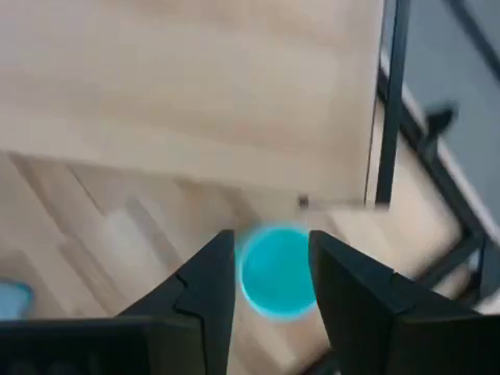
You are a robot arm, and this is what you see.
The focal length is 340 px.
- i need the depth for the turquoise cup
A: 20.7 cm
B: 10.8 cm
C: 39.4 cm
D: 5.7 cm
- C
